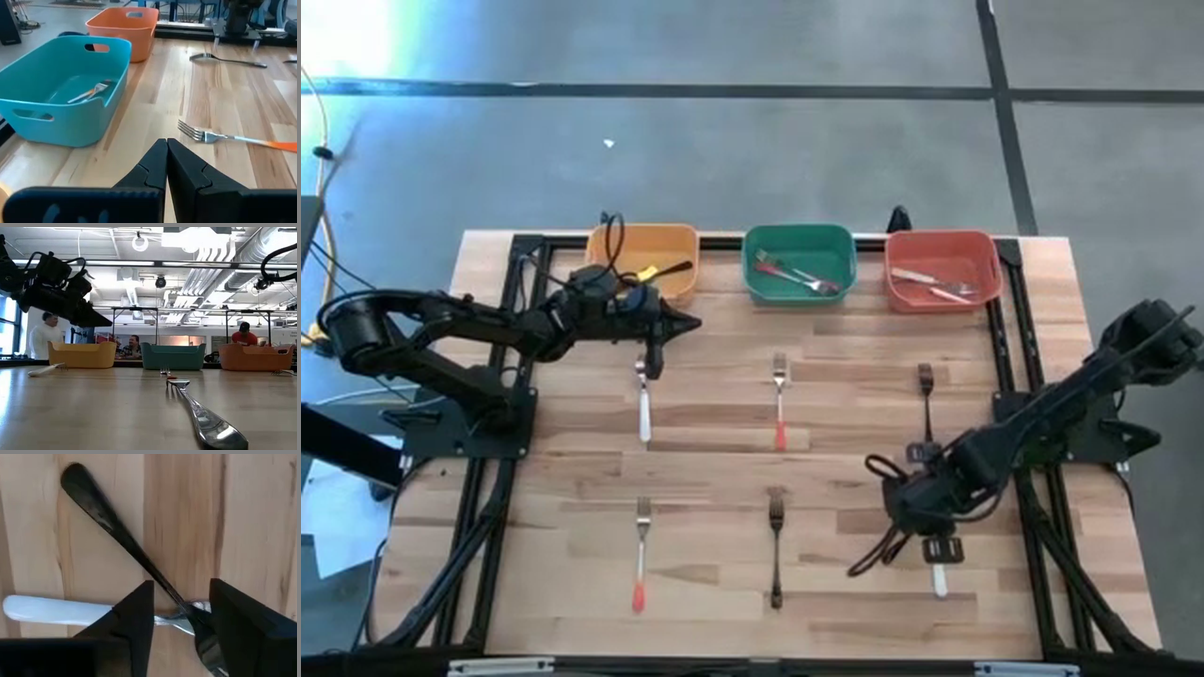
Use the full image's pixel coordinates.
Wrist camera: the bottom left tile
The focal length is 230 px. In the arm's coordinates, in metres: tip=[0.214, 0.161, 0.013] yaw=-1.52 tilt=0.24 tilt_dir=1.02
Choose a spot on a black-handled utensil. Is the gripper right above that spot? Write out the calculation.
Black-handled utensil: at (115, 529)
Where the gripper would land: (186, 575)
Gap right in the image ≈ -0.039 m
Gap up in the image ≈ 0.026 m
Image right, in the arm's axes = (cos(yaw), sin(yaw)) = (cos(-1.52), sin(-1.52)) = (0.051, -0.999)
Image up, in the arm's axes = (-sin(yaw), cos(yaw)) = (0.999, 0.051)
Move = gap right × image right + gap up × image up = -0.039 × (0.051, -0.999) + 0.026 × (0.999, 0.051) = (0.024, 0.040) m
Target = tip + move = (0.214, 0.161) + (0.024, 0.040) = (0.238, 0.201) m
Length of the move = √(0.024² + 0.040²) = 0.047 m
Lined up (within 0.02 m)? 0.047 ≥ 0.02, so no
